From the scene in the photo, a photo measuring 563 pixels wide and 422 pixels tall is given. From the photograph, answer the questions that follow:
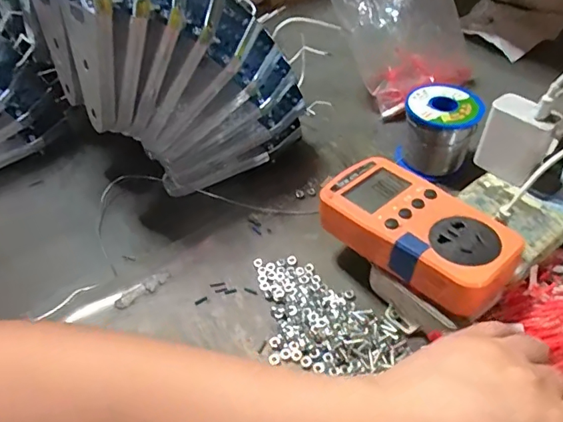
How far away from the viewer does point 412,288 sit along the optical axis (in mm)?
315

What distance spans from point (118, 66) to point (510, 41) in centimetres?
49.9

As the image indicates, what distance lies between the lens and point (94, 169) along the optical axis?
1.547 feet

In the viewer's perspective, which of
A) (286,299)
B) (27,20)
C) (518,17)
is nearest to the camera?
(286,299)

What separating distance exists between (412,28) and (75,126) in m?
0.363

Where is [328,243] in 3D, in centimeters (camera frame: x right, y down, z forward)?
(3.8, 2.6, 38.9)

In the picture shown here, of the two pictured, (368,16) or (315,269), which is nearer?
(315,269)

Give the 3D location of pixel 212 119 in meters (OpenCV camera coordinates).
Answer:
(-0.057, -0.075, 0.400)

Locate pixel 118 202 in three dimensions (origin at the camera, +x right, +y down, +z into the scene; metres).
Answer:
(-0.144, -0.008, 0.431)

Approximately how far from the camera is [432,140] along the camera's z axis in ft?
1.389

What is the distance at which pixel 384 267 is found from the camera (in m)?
0.322

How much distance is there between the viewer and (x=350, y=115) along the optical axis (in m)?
0.514

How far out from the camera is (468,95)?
16.77 inches

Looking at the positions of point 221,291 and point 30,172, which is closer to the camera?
point 221,291

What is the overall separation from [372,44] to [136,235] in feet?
1.007

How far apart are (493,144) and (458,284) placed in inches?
6.11

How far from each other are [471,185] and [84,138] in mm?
368

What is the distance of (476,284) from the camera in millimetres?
279

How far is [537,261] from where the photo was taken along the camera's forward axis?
1.103ft

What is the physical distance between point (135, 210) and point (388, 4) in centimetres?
32.1

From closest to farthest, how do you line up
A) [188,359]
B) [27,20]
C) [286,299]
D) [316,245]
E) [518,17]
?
1. [188,359]
2. [286,299]
3. [316,245]
4. [27,20]
5. [518,17]

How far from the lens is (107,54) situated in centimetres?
33.7

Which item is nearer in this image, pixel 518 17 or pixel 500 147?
pixel 500 147
